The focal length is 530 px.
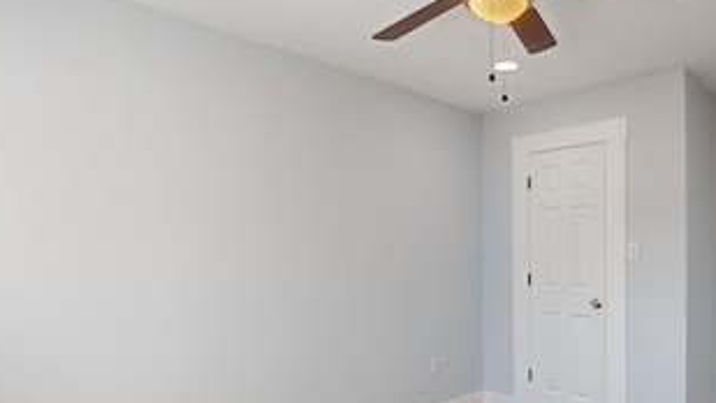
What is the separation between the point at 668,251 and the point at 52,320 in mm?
3138

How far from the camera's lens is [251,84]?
9.74 ft

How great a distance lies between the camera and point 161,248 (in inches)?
103

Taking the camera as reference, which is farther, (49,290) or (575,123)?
(575,123)

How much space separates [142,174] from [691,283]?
3.04m

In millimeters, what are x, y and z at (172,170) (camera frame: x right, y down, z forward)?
(-814, -124, 2685)

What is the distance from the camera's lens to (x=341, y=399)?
10.4 feet

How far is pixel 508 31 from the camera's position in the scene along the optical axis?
2.66 meters

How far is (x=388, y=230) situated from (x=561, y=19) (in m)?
1.65

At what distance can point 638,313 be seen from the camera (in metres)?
3.05

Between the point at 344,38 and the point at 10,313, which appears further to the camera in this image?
the point at 344,38

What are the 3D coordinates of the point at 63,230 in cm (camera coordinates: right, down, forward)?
(-114, 14, 239)

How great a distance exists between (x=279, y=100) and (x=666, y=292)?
8.25 feet

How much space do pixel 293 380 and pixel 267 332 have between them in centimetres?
32

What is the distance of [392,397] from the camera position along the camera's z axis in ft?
11.1

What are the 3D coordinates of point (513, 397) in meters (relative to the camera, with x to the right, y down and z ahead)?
(1.19, 1.48, 3.74)

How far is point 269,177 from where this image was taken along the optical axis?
9.84 ft

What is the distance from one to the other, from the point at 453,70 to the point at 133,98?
1696mm

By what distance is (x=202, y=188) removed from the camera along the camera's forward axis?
277cm

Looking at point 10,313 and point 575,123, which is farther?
point 575,123

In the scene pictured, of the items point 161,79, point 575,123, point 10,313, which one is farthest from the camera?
point 575,123

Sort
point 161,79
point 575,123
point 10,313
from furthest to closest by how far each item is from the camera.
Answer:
point 575,123
point 161,79
point 10,313

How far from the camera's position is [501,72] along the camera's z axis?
10.6ft
